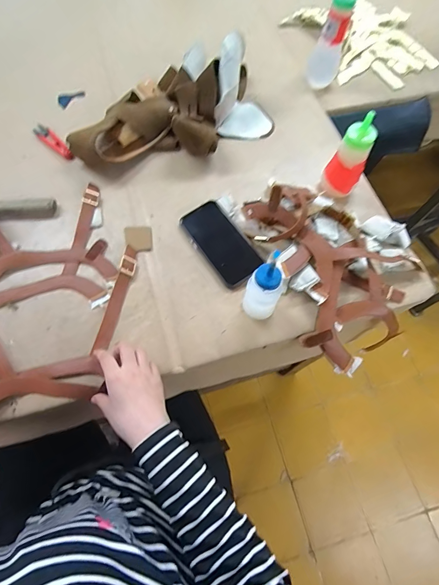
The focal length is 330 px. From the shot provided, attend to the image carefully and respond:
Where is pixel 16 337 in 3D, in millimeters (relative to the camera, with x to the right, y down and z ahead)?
(-306, 67, 491)

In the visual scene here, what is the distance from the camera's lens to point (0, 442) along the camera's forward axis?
0.53m

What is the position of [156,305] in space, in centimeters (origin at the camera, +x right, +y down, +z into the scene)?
(-10.1, 2.0, 52.9)

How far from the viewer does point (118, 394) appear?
1.328 ft

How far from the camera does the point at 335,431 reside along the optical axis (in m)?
1.12

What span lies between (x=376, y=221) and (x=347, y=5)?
42.3cm

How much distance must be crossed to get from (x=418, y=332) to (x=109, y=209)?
1.23 meters

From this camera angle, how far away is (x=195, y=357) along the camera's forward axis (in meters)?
0.50

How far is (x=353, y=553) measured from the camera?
3.371 ft

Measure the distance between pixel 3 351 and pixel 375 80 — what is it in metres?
0.95

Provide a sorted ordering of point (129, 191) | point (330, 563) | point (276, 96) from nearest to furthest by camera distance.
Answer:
point (129, 191) → point (276, 96) → point (330, 563)

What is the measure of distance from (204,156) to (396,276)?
1.309 ft

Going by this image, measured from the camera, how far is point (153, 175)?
2.017 ft

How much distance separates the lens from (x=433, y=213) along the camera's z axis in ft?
4.28

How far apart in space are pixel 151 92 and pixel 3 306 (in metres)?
0.52

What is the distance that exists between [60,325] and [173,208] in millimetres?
273

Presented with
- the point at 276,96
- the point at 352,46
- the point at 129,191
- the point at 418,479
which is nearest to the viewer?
the point at 129,191

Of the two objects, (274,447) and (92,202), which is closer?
(92,202)

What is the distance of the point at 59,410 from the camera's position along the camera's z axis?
0.48 m

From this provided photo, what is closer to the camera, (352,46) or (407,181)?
(352,46)

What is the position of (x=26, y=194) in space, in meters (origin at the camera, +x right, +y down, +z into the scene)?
(-0.340, -0.173, 0.574)

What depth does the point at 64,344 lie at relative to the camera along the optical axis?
1.601 feet
